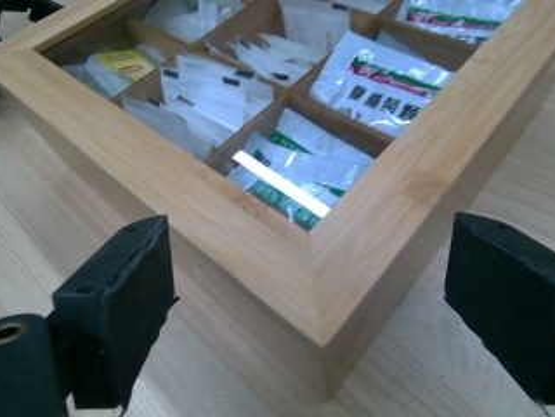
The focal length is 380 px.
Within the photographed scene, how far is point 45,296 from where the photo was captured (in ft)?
0.680

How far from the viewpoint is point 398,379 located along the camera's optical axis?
0.163 meters

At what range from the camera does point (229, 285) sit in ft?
0.395

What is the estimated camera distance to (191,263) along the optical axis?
0.148m

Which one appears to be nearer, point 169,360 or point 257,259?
point 257,259

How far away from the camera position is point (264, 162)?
163 millimetres

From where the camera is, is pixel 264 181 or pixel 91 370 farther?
pixel 264 181

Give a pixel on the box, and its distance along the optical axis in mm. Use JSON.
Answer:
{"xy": [318, 261], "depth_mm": 104}

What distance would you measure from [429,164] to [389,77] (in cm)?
6.2

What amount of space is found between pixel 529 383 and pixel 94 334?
0.082 meters

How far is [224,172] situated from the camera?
0.514 feet

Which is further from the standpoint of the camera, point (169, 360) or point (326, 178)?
point (169, 360)

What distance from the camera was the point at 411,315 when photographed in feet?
0.583

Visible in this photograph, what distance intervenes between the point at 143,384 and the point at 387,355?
114 mm

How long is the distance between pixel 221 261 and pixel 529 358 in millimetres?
76

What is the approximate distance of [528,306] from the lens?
7.2 cm

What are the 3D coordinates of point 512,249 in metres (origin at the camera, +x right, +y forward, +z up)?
(0.048, 0.077, -0.008)

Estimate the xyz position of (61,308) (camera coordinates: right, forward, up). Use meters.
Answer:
(-0.036, 0.063, -0.017)
